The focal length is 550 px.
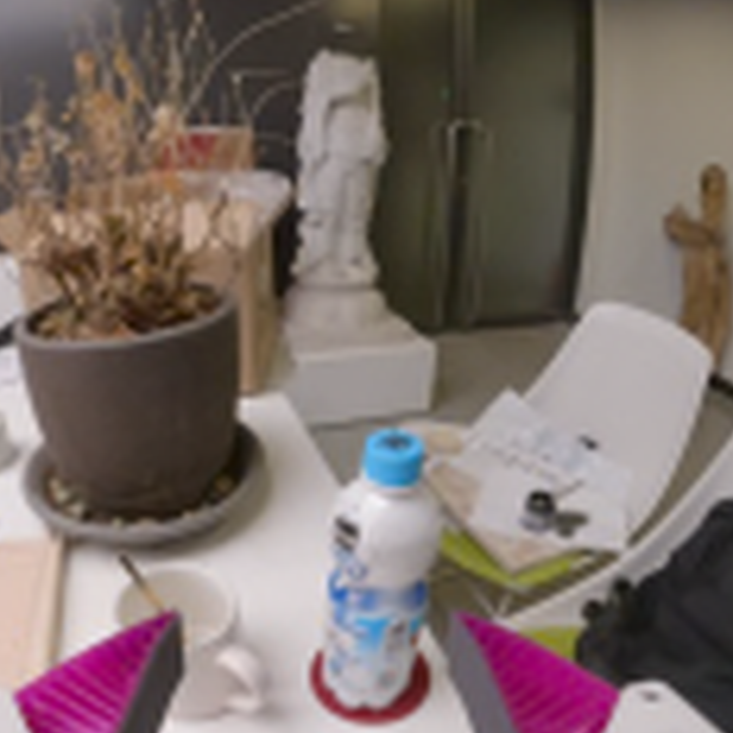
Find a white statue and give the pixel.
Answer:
[344,186]

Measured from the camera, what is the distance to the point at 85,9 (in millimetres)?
1869

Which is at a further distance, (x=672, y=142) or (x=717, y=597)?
(x=672, y=142)

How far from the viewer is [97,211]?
0.468m

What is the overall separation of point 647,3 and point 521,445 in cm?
350.0

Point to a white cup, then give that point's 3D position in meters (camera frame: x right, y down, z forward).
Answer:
[211,666], at (-0.095, 0.187, 0.300)

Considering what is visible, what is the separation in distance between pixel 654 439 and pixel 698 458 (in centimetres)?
166.1

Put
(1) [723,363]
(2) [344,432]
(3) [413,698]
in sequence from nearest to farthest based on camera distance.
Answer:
1. (3) [413,698]
2. (2) [344,432]
3. (1) [723,363]

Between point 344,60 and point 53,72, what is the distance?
1300 millimetres

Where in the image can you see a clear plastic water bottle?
(382, 578)

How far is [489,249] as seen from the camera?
11.497 ft

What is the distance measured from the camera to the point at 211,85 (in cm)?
229.7

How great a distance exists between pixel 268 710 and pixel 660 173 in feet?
12.471

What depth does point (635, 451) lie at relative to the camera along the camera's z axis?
3.568ft

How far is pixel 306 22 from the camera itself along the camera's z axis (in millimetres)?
2350

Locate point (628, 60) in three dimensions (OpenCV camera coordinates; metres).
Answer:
(1.868, -2.172, 3.075)

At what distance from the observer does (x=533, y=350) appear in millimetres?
3356

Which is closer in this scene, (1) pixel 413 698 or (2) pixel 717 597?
(1) pixel 413 698

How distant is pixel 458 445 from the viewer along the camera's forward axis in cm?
123.7

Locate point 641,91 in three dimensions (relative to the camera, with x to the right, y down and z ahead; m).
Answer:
(1.911, -1.912, 3.077)
